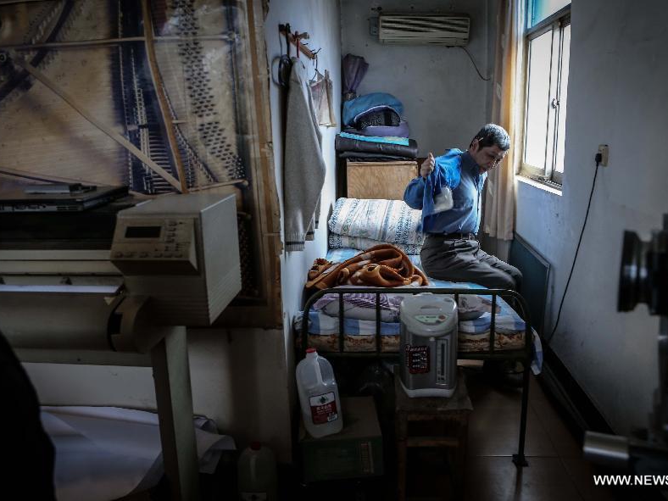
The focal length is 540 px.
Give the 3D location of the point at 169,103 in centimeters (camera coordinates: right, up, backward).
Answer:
(-62, 55, -203)

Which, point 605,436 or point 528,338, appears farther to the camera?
point 528,338

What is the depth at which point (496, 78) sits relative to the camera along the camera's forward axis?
4.51 meters

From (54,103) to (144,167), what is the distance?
0.42 metres

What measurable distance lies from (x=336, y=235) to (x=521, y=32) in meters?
2.17

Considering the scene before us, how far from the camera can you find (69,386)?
245 centimetres

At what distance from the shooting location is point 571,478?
240 cm

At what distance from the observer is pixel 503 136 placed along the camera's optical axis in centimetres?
338

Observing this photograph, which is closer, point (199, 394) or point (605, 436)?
point (605, 436)

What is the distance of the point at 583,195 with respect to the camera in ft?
9.39

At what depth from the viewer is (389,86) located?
18.3ft

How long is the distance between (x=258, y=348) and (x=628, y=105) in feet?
6.32

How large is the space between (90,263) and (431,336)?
1.32m

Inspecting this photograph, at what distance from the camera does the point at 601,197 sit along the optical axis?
262 centimetres

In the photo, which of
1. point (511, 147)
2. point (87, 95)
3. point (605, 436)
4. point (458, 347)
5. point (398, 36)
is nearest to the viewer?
point (605, 436)

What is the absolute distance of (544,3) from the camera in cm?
393

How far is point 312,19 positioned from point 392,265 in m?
1.59

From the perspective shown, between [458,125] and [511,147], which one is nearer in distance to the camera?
[511,147]

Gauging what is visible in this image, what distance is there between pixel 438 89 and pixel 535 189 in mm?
2207

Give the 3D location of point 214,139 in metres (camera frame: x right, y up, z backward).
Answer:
(-0.45, 0.42, -2.04)

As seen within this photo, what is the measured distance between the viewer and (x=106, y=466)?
7.01 feet

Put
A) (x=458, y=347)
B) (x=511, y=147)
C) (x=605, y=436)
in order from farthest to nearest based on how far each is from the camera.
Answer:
(x=511, y=147) > (x=458, y=347) > (x=605, y=436)

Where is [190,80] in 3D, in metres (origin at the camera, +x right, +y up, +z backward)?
(-0.53, 0.63, -2.00)
